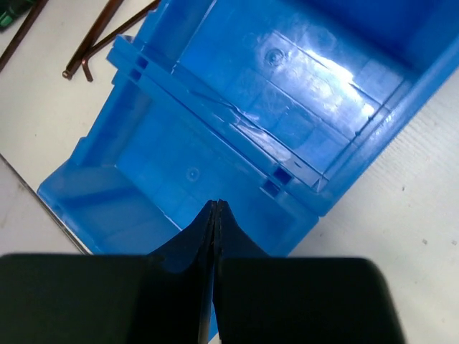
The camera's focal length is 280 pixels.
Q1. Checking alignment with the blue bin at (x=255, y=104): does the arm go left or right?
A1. right

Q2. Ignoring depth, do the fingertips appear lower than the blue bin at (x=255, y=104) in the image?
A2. yes

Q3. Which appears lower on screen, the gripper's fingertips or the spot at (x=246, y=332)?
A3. the spot at (x=246, y=332)

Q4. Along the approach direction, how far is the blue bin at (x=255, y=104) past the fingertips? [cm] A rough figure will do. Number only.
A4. 16

